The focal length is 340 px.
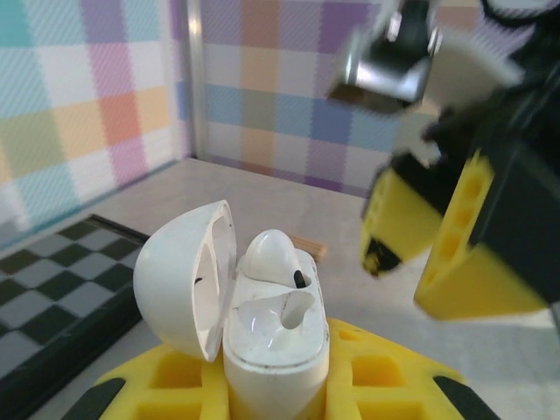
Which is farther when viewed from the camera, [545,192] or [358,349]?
[545,192]

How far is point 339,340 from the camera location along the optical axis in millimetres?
72

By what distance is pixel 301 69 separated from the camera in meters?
0.706

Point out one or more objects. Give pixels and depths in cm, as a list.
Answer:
- white charging case (276,354): 5.8 cm

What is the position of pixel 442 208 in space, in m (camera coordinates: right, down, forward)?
(0.101, -0.001, 0.207)

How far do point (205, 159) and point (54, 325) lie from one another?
2.026 feet

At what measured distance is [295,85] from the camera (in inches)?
28.59

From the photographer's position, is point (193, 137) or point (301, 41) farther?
point (193, 137)

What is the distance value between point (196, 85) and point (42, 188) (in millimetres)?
406

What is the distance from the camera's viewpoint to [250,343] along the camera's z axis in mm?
61

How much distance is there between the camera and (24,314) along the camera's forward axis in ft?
1.094

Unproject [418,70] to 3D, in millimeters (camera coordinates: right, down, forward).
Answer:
(62, -61, 148)

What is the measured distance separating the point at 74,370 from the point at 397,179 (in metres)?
0.333

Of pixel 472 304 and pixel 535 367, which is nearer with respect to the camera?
pixel 472 304

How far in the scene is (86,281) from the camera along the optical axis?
14.90 inches

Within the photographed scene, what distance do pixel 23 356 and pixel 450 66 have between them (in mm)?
380

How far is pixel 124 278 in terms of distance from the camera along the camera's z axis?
38.5 cm

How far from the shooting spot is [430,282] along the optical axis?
0.435ft
